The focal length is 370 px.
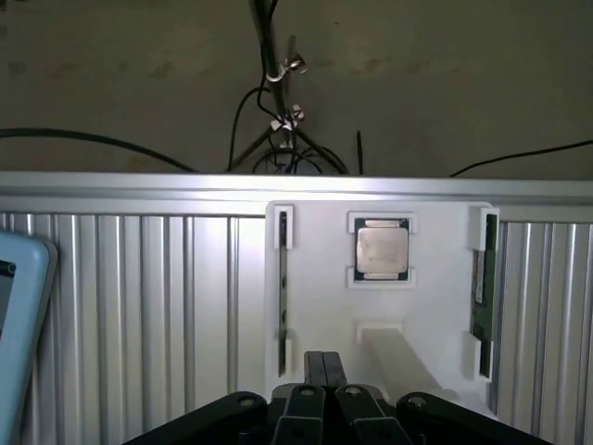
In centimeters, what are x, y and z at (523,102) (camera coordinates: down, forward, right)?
(-39.8, 115.4, 72.7)

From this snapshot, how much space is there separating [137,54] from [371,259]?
3.877 ft

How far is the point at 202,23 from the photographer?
1.157 meters

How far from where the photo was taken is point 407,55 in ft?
3.791

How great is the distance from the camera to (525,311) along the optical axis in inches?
12.87

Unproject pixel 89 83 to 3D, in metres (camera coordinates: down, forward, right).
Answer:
(-0.459, 1.160, -0.663)

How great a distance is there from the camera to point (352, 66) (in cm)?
115.6

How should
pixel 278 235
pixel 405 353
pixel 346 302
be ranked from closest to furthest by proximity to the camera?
pixel 405 353
pixel 278 235
pixel 346 302

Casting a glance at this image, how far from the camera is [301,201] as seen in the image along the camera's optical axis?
0.315 m

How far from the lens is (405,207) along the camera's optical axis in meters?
0.312

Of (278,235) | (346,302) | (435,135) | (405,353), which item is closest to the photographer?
(405,353)

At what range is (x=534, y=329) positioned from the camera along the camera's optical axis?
1.075 ft

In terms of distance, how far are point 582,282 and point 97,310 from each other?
0.437m

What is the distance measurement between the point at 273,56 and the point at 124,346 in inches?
13.46

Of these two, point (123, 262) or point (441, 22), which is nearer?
point (123, 262)

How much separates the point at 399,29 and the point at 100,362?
1229 mm

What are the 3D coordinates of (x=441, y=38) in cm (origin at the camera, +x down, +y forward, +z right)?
(-60.2, 115.5, 46.6)

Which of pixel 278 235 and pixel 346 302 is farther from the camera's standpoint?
pixel 346 302

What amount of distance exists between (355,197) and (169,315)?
0.648 ft

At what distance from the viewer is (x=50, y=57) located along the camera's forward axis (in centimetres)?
115.9

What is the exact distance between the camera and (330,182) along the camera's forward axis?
12.62 inches

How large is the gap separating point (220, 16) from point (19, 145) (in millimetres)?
764
